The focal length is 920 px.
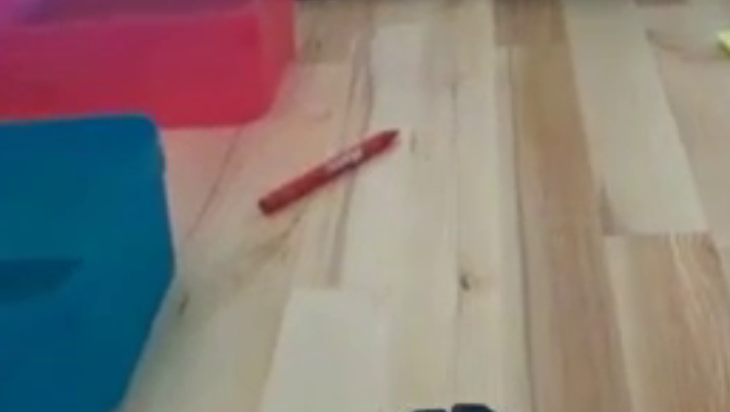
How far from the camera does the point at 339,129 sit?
492mm

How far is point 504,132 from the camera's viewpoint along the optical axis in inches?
18.58

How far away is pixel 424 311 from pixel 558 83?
0.194m

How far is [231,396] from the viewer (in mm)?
336

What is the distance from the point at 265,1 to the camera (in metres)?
0.497

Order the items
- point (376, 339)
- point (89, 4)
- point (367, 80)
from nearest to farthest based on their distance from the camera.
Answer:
1. point (376, 339)
2. point (367, 80)
3. point (89, 4)

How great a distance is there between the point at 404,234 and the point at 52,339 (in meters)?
0.165

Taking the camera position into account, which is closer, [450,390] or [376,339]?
[450,390]

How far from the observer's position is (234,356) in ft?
1.161

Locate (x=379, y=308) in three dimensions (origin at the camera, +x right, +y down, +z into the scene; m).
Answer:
(0.005, 0.041, 0.367)

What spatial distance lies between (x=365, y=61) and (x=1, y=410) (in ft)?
1.020

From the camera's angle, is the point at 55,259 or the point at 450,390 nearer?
the point at 450,390

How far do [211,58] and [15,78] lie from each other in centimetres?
11.3

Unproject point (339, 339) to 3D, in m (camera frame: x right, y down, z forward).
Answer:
(-0.010, 0.052, 0.355)

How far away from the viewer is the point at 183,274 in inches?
15.87

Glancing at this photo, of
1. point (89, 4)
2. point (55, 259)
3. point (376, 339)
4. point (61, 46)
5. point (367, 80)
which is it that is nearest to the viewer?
point (376, 339)

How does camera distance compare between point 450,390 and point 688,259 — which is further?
point 688,259

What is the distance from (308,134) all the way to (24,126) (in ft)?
0.500

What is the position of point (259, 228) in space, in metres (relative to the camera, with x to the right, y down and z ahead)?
(-0.049, 0.011, 0.424)

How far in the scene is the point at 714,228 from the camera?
385 millimetres

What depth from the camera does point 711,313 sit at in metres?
0.344

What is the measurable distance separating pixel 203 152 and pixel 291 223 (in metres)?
0.092

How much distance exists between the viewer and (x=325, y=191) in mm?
445
